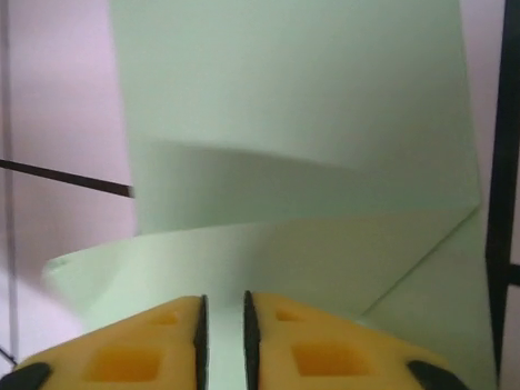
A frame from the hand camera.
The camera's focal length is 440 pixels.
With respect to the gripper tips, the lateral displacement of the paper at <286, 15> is 14 millimeters to the right.
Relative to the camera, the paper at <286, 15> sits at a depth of 103 millimeters.
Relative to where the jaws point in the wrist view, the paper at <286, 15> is 56 millimeters up.
